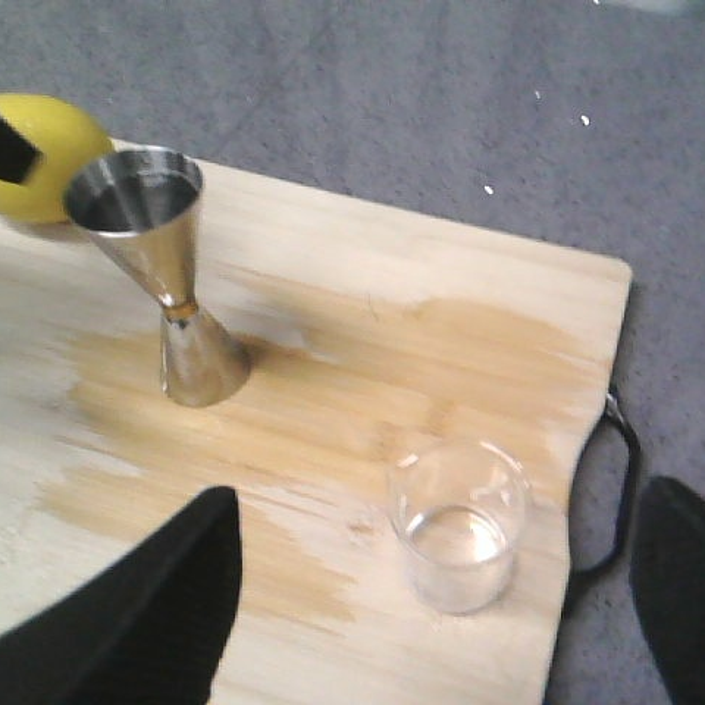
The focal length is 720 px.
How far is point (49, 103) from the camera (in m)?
0.360
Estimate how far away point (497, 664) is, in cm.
26.4
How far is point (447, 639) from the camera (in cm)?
26.9
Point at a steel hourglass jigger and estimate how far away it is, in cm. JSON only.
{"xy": [134, 199], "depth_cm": 25.9}
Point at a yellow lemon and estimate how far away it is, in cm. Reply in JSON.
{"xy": [55, 125], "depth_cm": 35.4}
